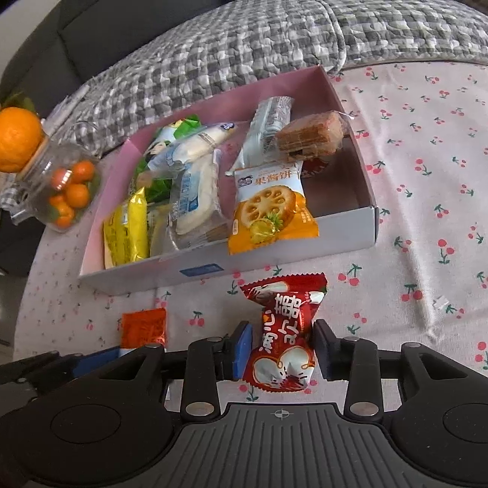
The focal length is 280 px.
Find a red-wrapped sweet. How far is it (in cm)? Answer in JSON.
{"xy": [283, 363], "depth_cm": 12.5}
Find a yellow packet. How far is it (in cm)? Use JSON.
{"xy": [270, 212], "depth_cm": 15.2}
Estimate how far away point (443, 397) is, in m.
0.055
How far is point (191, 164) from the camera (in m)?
0.215
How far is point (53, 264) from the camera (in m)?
0.322
